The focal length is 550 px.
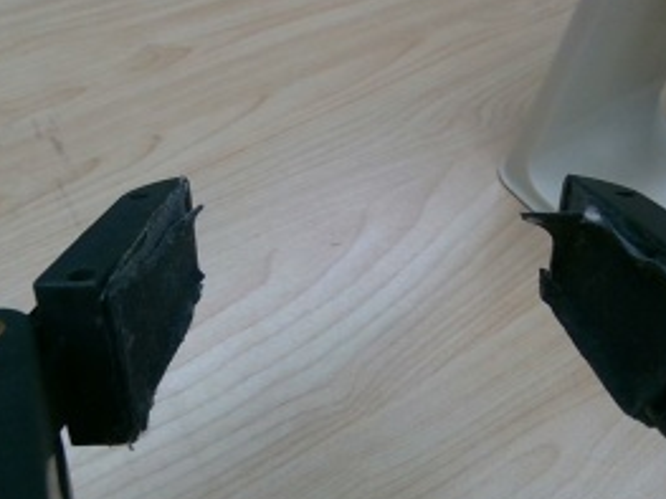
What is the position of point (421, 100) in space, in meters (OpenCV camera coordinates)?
(0.052, -0.087, 0.317)

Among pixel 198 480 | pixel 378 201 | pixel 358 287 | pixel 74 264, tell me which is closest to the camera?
pixel 74 264

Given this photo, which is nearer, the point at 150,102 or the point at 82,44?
the point at 150,102

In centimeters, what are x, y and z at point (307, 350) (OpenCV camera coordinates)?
(-1.0, 4.1, 22.7)

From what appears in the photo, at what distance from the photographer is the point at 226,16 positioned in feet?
1.163

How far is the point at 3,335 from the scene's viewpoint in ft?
0.233

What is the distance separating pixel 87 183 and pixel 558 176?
23.3 cm

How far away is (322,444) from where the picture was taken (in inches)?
8.13

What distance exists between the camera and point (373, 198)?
0.274 metres

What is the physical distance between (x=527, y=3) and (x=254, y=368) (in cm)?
32.2

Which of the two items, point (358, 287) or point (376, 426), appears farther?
point (358, 287)

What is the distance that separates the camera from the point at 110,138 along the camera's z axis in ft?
0.947

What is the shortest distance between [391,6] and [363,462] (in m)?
0.297

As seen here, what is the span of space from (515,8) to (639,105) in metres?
0.140

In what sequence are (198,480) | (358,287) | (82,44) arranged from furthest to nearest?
(82,44) → (358,287) → (198,480)

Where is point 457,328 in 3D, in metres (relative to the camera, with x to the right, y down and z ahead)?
(0.053, 0.033, 0.236)

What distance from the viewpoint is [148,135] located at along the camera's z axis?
29.1cm

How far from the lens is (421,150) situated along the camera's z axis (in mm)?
294

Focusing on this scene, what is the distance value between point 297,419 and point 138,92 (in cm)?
20.6

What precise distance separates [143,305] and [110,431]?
1.9 centimetres

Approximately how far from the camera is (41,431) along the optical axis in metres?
0.057

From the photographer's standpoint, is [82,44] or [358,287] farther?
[82,44]

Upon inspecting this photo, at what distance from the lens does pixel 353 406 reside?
21.5 centimetres
